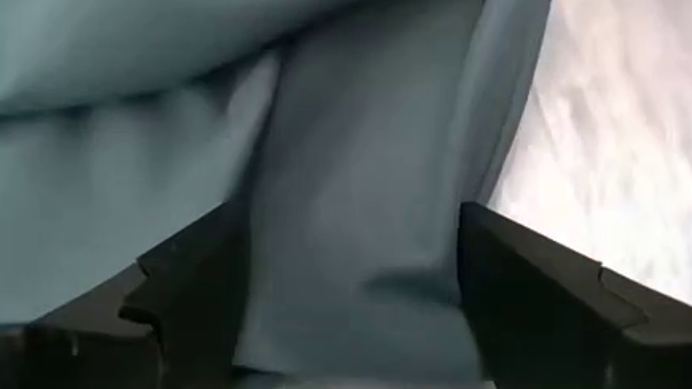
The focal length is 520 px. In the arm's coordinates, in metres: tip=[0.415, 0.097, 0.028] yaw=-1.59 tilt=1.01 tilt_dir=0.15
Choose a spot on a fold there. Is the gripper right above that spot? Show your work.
Fold there: at (362, 165)
Going straight down, the gripper lands at: (357, 238)
Gap right in the image ~ 0.003 m
Gap up in the image ~ 0.017 m
Image right, in the arm's axes = (cos(yaw), sin(yaw)) = (cos(-1.59), sin(-1.59)) = (-0.019, -1.000)
Image up, in the arm's axes = (-sin(yaw), cos(yaw)) = (1.000, -0.019)
Move = gap right * image right + gap up * image up = 0.003 * (-0.019, -1.000) + 0.017 * (1.000, -0.019) = (0.017, -0.003) m
Goal = tip + move = (0.415, 0.097) + (0.017, -0.003) = (0.432, 0.094) m
Distance to move = sqrt(0.017**2 + (-0.003)**2) = 0.017 m
Lined up (within 0.02 m)? 0.017 < 0.02, so yes
